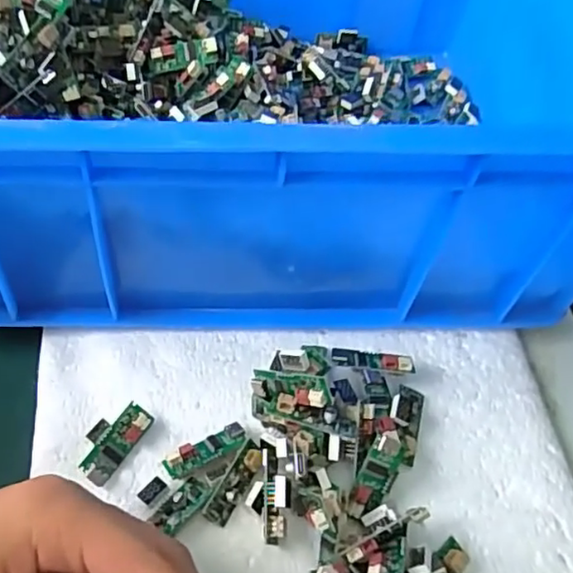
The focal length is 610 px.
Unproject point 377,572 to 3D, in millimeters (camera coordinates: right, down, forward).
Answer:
(34, 113, 239)

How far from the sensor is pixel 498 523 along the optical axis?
0.279 meters

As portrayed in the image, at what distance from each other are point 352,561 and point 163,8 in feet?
0.998

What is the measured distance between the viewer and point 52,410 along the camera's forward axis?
0.279 meters

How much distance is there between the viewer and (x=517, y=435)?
0.997 ft

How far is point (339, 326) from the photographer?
321 millimetres

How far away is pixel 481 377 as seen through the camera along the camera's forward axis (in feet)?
1.048

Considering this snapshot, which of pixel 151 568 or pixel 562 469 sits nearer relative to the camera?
pixel 151 568

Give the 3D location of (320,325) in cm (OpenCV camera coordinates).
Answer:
(1.6, 2.1, 32.0)

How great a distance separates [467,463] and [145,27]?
28.6cm

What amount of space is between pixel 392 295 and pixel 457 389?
5.7cm

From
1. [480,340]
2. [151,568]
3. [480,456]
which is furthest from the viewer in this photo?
[480,340]

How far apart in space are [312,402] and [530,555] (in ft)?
0.382

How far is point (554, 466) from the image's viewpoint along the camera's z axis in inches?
11.69

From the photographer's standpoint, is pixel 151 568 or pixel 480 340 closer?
pixel 151 568

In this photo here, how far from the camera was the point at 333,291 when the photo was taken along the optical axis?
1.063 ft

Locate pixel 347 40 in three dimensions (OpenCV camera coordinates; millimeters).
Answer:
(40, -175, 450)

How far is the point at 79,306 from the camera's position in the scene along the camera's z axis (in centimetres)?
30.4

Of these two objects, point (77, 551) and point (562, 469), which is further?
point (562, 469)

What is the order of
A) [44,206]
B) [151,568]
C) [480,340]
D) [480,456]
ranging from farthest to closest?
1. [480,340]
2. [480,456]
3. [44,206]
4. [151,568]

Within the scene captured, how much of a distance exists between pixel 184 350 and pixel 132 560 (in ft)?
0.423

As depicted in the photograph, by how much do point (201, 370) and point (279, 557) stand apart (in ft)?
0.313

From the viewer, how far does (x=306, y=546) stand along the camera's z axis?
0.261 meters
